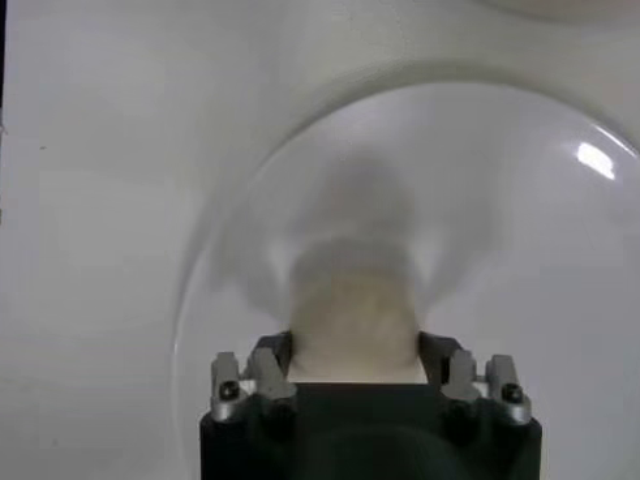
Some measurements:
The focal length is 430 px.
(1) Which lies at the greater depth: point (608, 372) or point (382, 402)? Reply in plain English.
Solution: That's point (608, 372).
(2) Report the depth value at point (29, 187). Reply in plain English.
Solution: Somewhere near 24.3 cm.
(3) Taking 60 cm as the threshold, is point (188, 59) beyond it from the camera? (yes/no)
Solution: no
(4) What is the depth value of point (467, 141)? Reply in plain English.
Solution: 23.9 cm, roughly.
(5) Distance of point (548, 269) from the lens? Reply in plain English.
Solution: Around 25.5 cm.
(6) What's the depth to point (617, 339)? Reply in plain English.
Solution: Somewhere near 25.7 cm.
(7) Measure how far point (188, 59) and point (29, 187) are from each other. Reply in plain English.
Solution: About 11.4 cm apart.
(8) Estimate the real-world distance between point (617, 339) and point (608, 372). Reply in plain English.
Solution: They're about 2.1 cm apart.
